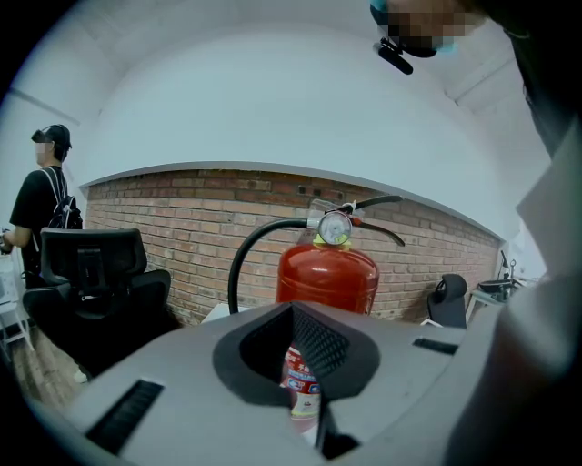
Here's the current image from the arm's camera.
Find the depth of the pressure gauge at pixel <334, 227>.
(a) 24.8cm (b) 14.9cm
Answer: b
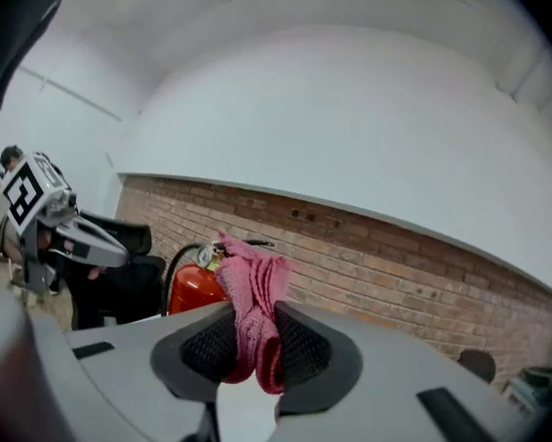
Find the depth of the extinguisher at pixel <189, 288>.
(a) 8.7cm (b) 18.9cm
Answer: b
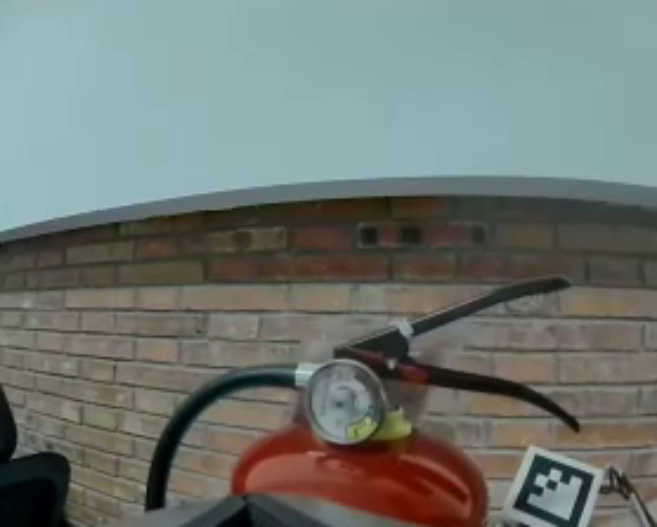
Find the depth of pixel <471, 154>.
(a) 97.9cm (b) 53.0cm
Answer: b
